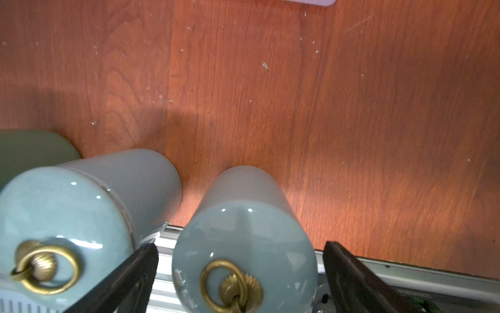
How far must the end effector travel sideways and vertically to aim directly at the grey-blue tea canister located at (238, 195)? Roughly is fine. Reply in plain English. Adjust 0 centimetres left and 3 centimetres up.
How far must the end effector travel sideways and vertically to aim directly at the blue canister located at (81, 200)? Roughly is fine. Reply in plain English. Adjust 8 centimetres left and 3 centimetres up.
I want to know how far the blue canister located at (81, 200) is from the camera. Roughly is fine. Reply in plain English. It's 9 centimetres away.
